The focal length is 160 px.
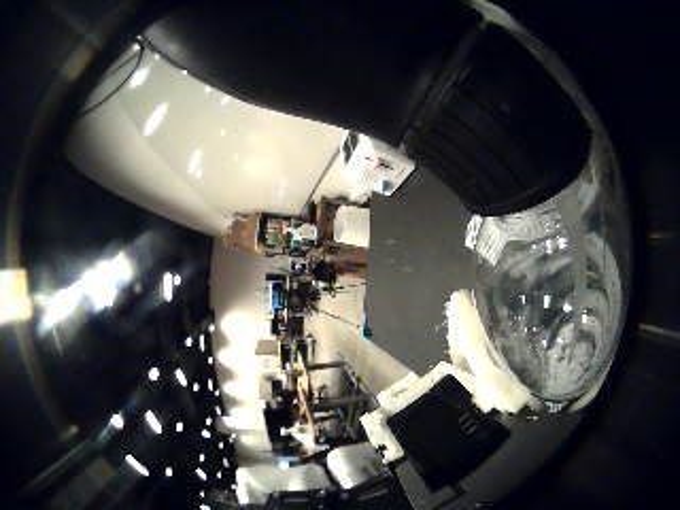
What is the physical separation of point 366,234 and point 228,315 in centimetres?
592.2

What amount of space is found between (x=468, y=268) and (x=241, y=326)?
250.47 inches

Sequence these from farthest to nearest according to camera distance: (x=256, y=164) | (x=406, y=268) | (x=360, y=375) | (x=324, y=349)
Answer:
1. (x=324, y=349)
2. (x=360, y=375)
3. (x=256, y=164)
4. (x=406, y=268)

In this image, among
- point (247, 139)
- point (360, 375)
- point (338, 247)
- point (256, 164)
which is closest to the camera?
point (247, 139)

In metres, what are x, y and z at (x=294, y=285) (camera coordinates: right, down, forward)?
(-1.397, 1.078, 4.977)

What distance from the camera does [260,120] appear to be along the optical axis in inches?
24.79

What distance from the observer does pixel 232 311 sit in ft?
15.818

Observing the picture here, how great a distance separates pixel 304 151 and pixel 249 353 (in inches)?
250.92

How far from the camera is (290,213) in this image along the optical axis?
218.0 centimetres

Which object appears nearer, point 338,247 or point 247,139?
point 247,139

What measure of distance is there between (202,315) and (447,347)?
6625 mm

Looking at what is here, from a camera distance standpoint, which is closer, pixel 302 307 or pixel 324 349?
pixel 324 349

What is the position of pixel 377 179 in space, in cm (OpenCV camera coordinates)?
(13.3, -24.8, 51.1)

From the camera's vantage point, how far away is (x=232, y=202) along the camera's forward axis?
5.962 feet

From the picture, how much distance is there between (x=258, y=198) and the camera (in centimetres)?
168.4

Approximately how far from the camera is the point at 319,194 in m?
1.498

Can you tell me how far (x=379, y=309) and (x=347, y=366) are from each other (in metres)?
2.420

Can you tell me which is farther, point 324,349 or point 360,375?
point 324,349

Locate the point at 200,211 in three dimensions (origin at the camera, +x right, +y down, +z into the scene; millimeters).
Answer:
(-2368, -703, 2181)

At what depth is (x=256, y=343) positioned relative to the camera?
4796 mm

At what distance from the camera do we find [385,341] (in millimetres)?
508

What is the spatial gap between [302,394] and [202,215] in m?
3.380

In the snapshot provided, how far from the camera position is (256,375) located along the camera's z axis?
4.497 metres
